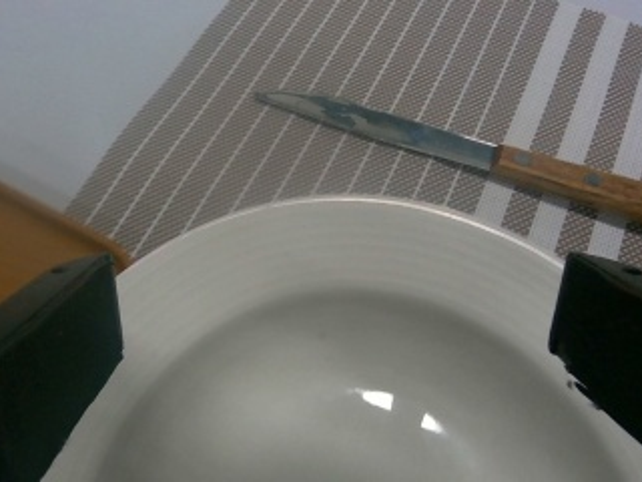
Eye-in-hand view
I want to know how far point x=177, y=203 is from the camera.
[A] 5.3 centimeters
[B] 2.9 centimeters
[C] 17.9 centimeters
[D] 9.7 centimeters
C
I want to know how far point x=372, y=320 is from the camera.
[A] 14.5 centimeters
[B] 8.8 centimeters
A
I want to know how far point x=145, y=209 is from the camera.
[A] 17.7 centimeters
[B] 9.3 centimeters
A
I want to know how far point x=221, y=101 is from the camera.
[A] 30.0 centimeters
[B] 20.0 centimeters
B
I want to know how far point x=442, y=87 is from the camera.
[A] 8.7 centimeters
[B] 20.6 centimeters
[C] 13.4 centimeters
B
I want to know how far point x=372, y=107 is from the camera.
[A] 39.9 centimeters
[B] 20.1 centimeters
B
